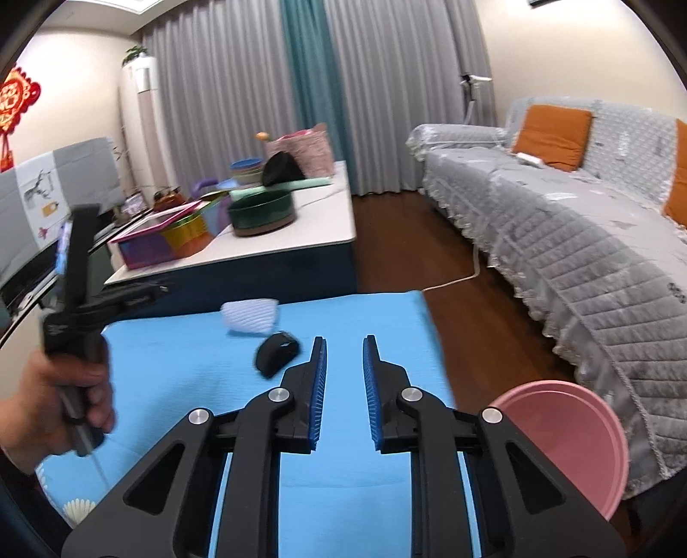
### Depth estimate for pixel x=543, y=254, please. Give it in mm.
about 562 millimeters

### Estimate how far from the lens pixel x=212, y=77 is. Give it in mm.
about 1540 millimeters

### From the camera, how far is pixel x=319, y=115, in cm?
about 177.1 centimeters

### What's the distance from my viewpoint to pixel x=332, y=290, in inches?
about 17.5 inches

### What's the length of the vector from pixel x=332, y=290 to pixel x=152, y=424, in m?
about 0.359 meters

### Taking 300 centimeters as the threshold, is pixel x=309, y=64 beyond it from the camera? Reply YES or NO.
NO

